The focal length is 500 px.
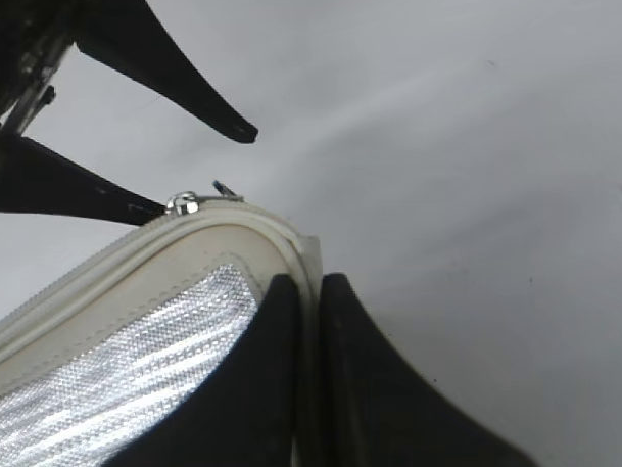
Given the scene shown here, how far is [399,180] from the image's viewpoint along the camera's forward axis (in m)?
0.244

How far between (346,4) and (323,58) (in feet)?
0.127

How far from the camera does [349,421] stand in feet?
0.220

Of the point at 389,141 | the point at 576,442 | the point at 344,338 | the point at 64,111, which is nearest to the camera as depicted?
the point at 344,338

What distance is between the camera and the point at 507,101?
0.789 feet

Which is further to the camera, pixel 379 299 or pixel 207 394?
pixel 379 299

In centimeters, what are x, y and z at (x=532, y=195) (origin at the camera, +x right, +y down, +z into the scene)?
(9.8, -1.7, 22.2)

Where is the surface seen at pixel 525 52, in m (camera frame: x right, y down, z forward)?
(0.106, -0.090, 0.246)

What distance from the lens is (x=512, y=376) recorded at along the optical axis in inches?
7.93

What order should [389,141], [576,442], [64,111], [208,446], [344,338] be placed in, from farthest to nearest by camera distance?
[64,111] > [389,141] > [576,442] > [344,338] > [208,446]

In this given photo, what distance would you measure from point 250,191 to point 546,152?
14.7 centimetres

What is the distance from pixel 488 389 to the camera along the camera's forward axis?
0.203 metres

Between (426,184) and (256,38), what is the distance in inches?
5.81

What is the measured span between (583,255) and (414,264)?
69mm

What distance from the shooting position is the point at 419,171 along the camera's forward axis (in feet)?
0.797

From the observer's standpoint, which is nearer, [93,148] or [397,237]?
[397,237]

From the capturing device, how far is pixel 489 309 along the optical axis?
212 millimetres

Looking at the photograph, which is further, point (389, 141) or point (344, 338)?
point (389, 141)

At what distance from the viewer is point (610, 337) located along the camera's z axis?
19.6 cm

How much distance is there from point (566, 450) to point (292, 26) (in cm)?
25.7

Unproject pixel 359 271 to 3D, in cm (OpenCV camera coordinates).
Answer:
(2.3, 1.8, 23.6)

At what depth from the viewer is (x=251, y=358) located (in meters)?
0.084
